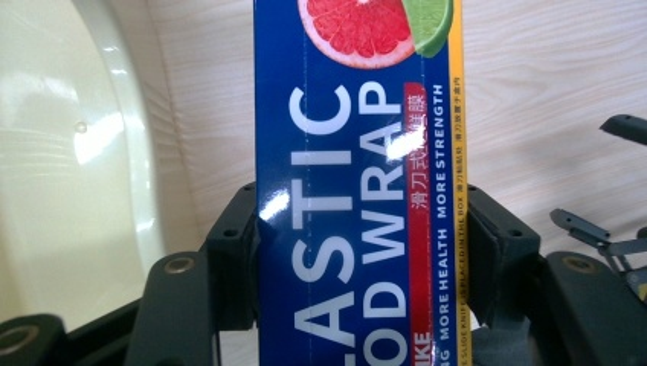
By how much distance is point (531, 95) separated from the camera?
35.0cm

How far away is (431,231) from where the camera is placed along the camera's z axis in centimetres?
8.2

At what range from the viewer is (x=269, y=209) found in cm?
8.1

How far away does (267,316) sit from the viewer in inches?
3.16

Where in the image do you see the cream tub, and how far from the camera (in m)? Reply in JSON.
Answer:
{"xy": [69, 153], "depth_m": 0.261}

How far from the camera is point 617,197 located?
1.283ft

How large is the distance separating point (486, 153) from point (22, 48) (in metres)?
0.41

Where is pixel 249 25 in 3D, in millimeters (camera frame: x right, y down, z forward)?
(-63, -135, 280)

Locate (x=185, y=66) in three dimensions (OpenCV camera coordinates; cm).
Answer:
(-11.5, -9.7, 27.3)

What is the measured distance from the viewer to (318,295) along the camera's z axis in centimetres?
8.1

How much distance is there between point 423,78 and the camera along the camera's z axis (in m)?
0.08

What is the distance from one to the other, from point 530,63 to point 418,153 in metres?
0.35

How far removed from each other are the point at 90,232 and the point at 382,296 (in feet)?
0.92

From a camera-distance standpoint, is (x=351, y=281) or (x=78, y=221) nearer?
(x=351, y=281)

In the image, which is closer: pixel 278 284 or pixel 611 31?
pixel 278 284

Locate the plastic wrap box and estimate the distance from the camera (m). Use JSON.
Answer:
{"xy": [359, 191], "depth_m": 0.082}

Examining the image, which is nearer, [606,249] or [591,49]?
[606,249]

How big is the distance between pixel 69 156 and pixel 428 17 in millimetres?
290

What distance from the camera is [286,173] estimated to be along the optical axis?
0.267ft
